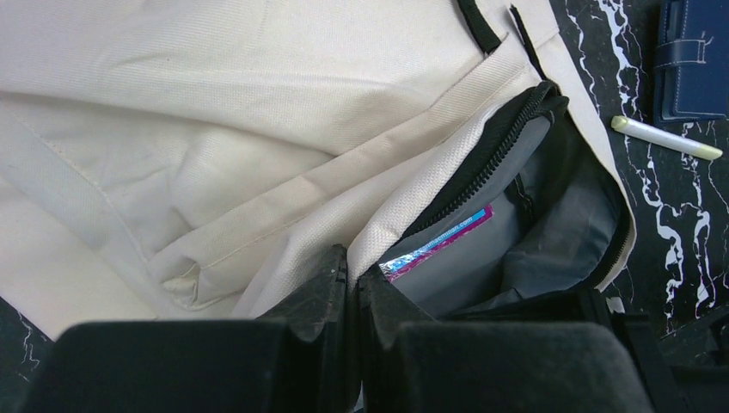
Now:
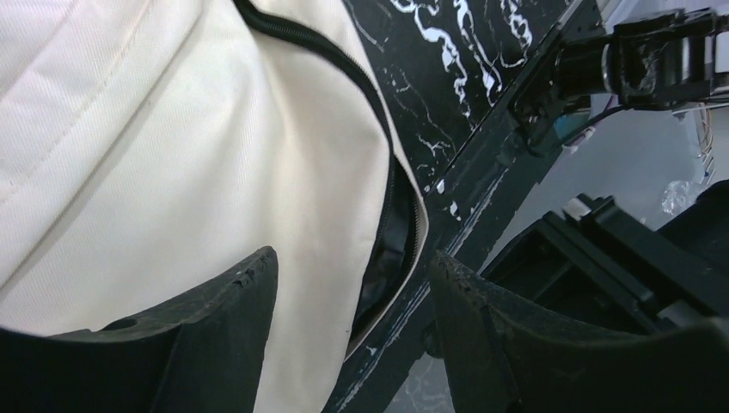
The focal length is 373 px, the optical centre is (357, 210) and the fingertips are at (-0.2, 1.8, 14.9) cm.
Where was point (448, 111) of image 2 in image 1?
[651, 305]
